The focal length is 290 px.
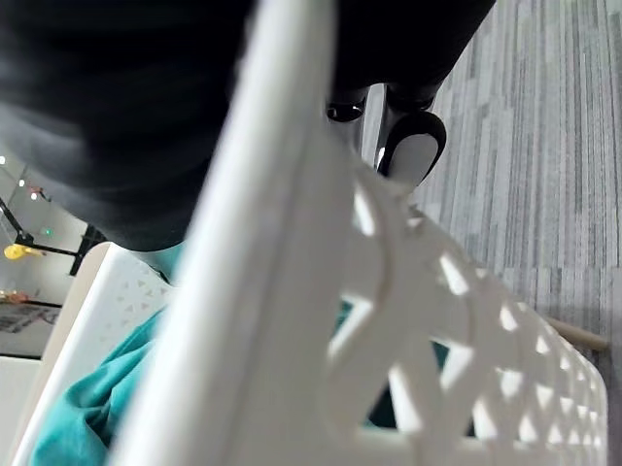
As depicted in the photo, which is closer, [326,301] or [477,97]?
[326,301]

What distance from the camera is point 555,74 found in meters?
0.665

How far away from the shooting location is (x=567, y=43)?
2.162 ft

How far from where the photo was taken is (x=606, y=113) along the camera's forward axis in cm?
56.4

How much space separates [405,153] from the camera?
0.090m

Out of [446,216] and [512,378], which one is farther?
[446,216]

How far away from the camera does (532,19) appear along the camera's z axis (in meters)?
0.737

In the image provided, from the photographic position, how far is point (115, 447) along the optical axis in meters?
0.126

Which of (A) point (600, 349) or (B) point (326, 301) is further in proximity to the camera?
(A) point (600, 349)

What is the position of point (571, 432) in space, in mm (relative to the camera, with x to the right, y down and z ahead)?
(109, 77, 116)

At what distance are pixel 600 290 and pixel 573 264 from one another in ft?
0.202

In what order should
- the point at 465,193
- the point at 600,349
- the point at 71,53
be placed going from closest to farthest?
1. the point at 71,53
2. the point at 600,349
3. the point at 465,193

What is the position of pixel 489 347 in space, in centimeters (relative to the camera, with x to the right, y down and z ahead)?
(4.4, 2.4, 6.9)

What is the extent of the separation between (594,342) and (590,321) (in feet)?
0.114

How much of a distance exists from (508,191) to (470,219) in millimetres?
100

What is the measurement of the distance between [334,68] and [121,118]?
0.037 metres

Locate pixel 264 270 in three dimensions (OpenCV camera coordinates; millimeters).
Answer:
(-5, 3, 37)

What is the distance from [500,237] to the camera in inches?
26.31

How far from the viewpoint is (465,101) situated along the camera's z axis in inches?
32.83

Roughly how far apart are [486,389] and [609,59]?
0.886 metres

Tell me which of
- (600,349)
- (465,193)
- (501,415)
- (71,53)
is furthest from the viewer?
(465,193)

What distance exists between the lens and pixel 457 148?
0.817 meters

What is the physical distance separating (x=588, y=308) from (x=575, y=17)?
2.200 ft
